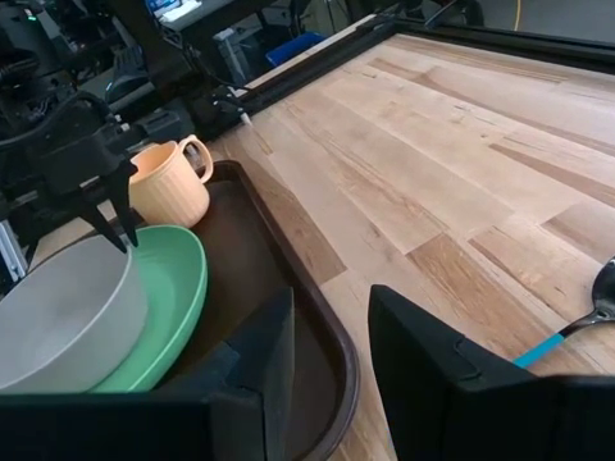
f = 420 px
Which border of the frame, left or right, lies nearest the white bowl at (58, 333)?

left

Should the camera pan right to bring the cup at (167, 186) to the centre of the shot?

no

